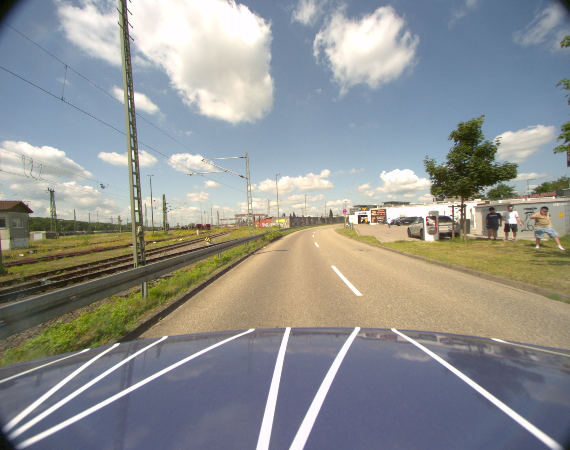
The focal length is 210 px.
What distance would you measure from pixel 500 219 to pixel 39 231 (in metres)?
72.1

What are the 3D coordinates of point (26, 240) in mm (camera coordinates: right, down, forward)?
(-34056, 2103, 27665)

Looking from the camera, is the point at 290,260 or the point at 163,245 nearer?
the point at 290,260

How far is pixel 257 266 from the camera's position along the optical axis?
8.17 meters

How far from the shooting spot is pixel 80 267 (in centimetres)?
1194

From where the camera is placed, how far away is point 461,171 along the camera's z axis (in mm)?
8974

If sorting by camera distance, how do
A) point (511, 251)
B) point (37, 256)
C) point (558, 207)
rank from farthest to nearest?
point (37, 256), point (558, 207), point (511, 251)

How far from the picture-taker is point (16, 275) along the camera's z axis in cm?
980

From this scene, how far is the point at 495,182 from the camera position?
839 cm

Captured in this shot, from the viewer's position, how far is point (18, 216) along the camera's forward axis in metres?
26.6

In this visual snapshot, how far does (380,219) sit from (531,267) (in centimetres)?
5323

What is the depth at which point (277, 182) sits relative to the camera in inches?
1411

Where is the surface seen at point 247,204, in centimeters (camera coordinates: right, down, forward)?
(-300, -162, 1669)

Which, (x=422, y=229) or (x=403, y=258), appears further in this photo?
(x=422, y=229)

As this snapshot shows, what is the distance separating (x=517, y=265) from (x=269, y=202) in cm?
4496

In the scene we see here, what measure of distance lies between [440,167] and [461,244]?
377 centimetres

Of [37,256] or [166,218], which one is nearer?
[37,256]

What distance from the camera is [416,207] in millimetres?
51659

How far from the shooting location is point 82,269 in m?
10.7

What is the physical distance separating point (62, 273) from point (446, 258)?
16626 millimetres

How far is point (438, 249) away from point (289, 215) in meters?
60.7

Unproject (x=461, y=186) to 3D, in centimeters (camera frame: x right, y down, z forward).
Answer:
(770, -166, 883)

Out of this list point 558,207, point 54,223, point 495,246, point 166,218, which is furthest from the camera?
point 54,223
